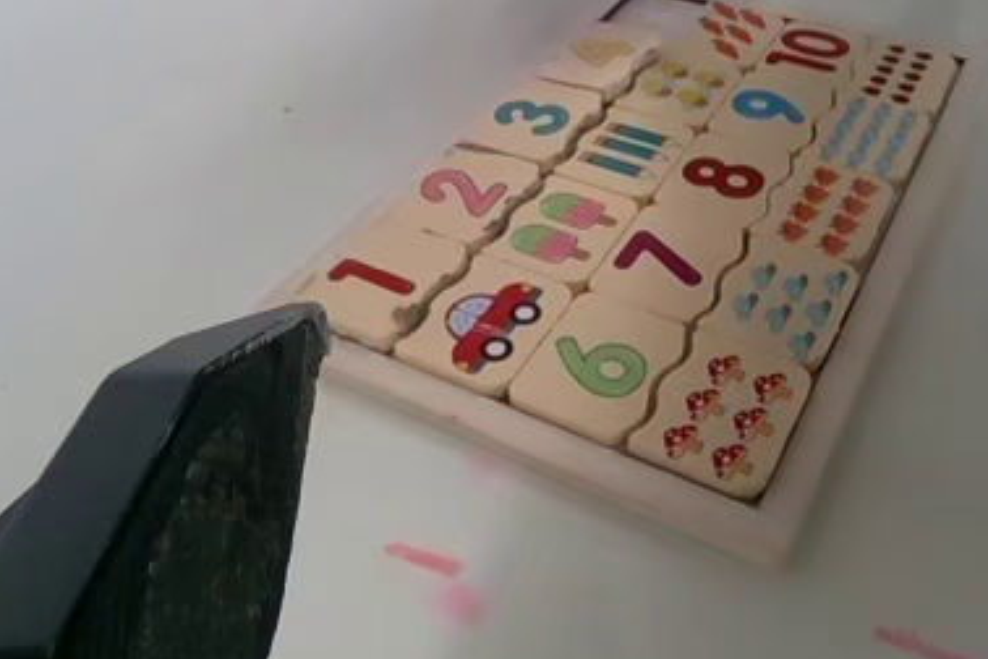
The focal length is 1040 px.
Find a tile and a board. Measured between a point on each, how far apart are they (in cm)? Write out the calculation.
Tile: pixel (586, 383), depth: about 21.7 cm
Board: pixel (649, 312), depth: about 23.3 cm
Offset across the image: about 2.0 cm
Depth offset = 23.3 - 21.7 = 1.6 cm
Distance = sqrt(offset across the image^2 + depth offset^2) = sqrt(2.0^2 + 1.6^2) = 2.6 cm
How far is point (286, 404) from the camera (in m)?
0.09
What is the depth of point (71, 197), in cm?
27.0
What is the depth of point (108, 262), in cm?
25.0
